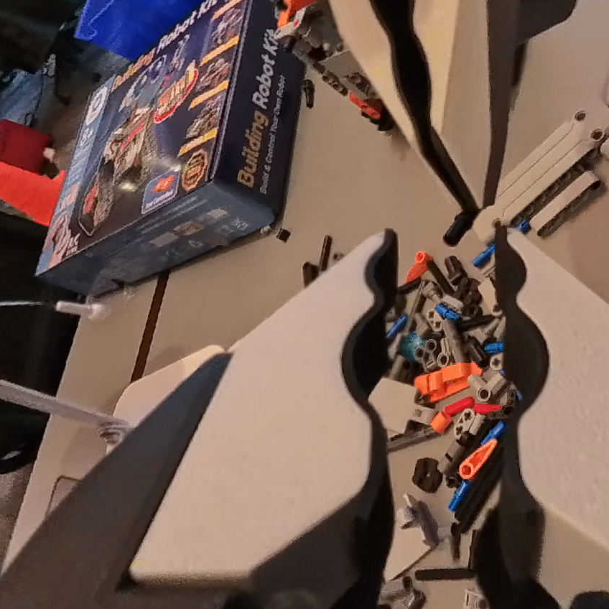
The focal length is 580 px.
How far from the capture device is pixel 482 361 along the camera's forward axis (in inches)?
10.50

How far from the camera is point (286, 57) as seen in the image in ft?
1.578

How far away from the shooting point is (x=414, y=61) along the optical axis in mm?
157

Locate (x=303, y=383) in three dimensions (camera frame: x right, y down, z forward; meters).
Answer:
(0.001, 0.012, 0.090)

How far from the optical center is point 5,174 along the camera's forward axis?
330.1cm

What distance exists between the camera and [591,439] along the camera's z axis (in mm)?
71

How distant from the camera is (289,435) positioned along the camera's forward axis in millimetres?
82

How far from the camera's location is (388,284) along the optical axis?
0.404 ft

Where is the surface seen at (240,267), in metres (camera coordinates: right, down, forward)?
(-0.044, -0.029, 0.478)

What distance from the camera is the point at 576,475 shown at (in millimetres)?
67

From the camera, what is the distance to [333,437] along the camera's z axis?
0.263ft

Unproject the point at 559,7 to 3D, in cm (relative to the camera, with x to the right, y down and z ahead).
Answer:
(7.2, -8.5, 15.1)
